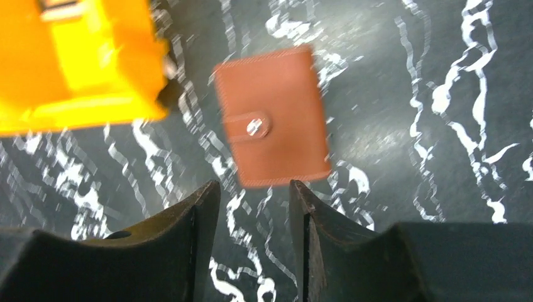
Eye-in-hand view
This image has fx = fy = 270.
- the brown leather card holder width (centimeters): 7.9
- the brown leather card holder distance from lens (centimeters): 20.7
